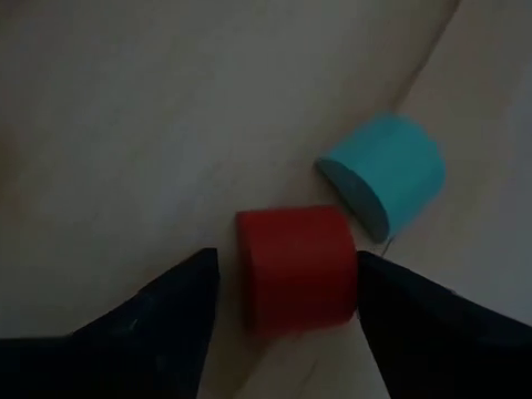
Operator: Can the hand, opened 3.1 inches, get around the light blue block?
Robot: Yes.
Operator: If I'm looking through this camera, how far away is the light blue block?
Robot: 4.5 inches.
